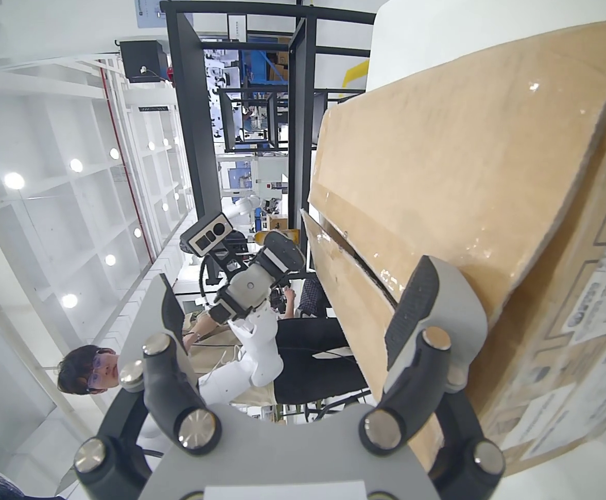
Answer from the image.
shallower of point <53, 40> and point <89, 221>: Point <53, 40>.
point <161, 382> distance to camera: 0.2 ft.
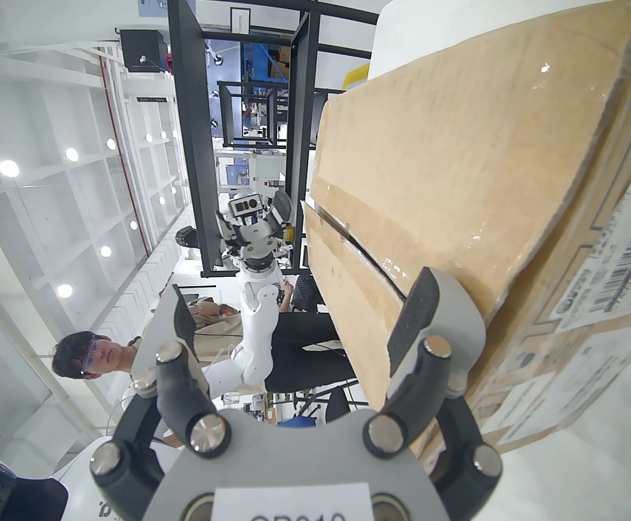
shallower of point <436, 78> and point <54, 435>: Point <436, 78>.
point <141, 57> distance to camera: 9.7 ft.
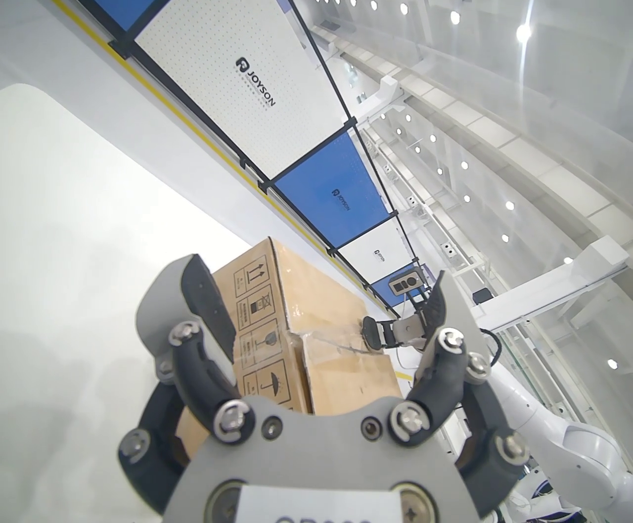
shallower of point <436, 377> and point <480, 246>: Point <436, 377>.
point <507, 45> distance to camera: 12.8 ft.
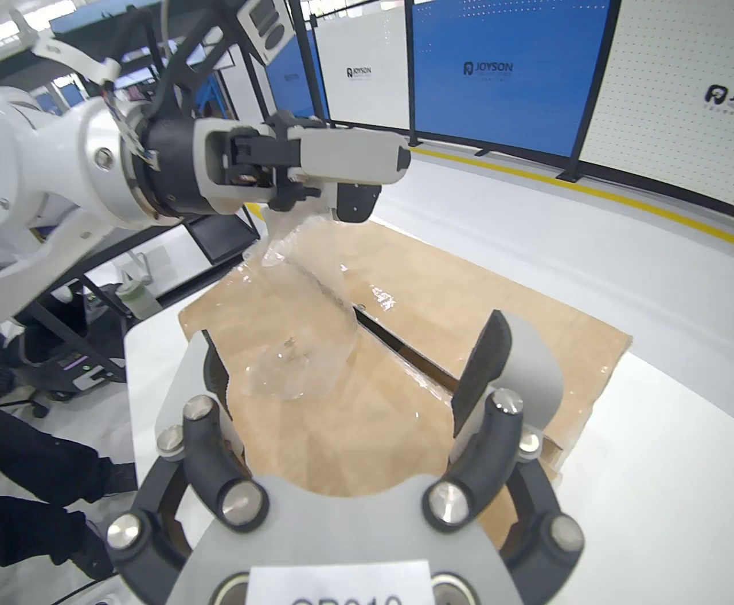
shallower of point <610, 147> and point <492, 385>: Point <492, 385>.
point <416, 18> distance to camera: 6.5 ft.
